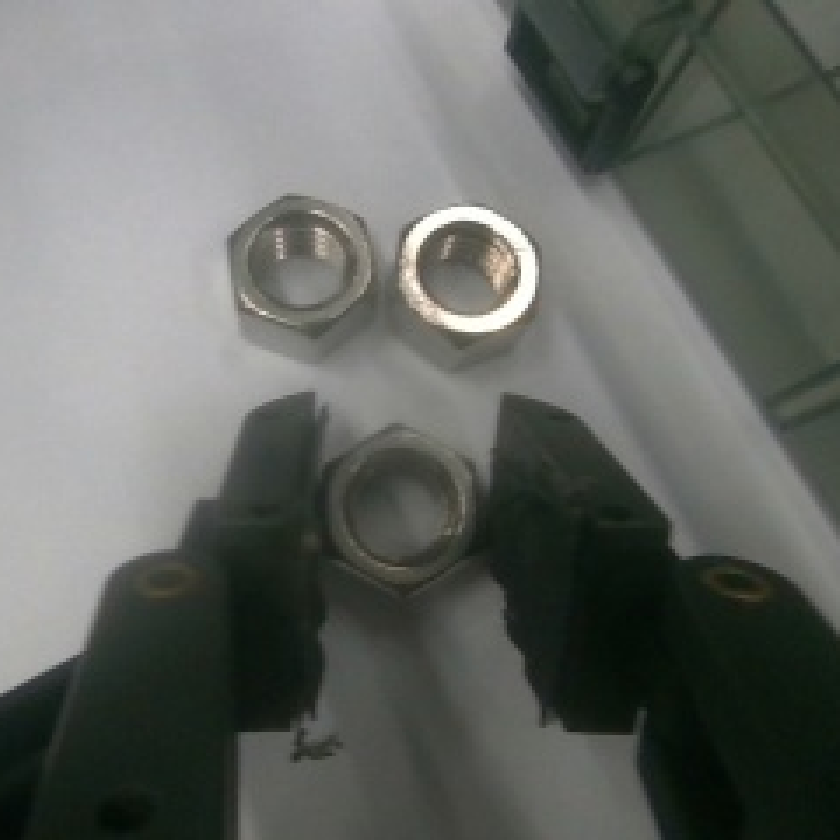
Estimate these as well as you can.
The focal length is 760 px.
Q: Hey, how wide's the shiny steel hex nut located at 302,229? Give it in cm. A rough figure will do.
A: Somewhere near 2 cm.
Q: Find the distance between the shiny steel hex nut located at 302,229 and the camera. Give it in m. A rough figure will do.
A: Approximately 0.11 m.
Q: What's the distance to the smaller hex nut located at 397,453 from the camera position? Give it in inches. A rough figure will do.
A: 4 in from the camera.
